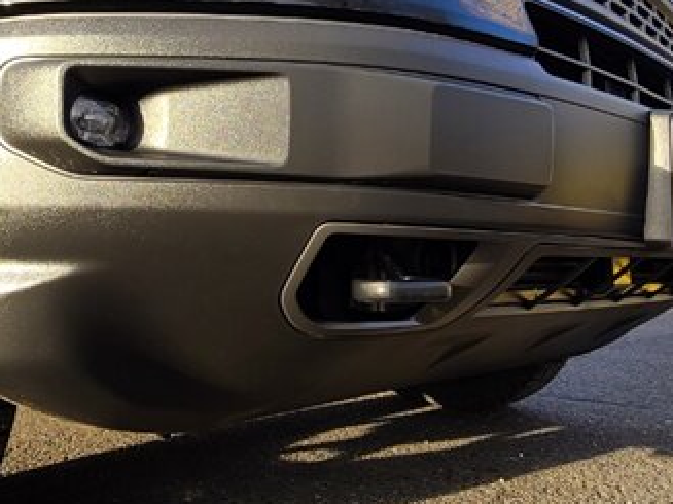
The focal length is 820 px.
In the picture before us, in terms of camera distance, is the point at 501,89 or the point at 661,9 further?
the point at 661,9

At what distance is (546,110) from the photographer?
4.23 feet

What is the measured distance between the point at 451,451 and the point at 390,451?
0.54 feet

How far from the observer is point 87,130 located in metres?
0.99

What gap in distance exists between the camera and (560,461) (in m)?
2.24

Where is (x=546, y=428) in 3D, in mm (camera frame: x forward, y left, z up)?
(2644, -608, -510)

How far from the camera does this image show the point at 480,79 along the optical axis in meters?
1.18

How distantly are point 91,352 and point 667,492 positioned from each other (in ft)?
4.84

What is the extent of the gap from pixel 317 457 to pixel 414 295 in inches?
43.3

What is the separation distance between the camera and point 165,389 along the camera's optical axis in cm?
111

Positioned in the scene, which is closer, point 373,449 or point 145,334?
point 145,334

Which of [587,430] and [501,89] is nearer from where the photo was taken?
[501,89]

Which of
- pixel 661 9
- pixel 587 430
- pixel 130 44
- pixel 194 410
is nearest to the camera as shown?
pixel 130 44

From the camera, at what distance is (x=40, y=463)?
6.42 ft

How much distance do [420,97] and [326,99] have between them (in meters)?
0.14

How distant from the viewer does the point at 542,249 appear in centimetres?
137

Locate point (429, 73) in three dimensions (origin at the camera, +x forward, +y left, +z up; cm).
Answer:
(111, -12, 25)

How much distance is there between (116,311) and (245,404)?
0.87 ft

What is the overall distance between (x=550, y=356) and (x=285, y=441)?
75 cm

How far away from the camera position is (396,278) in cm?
118

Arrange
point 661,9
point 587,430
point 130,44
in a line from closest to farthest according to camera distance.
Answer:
point 130,44, point 661,9, point 587,430

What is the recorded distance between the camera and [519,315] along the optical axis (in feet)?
4.89

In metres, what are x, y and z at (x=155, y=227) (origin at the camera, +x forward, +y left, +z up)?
(0.99, 0.22, 0.03)
